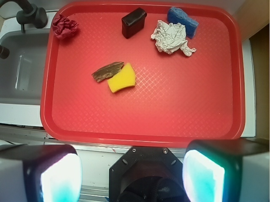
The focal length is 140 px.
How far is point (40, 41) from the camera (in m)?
0.31
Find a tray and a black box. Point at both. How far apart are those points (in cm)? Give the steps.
Tray: pixel (177, 109), depth ~ 28.3 cm
Black box: pixel (134, 22), depth ~ 26.1 cm
Difference in the image plane ~ 19.1 cm
Depth difference = 28.3 - 26.1 = 2.2 cm
Straight-line distance = sqrt(difference in the image plane**2 + depth difference**2) = sqrt(19.1**2 + 2.2**2) = 19.2 cm
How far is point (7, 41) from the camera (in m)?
0.31
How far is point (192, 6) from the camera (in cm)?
28.5
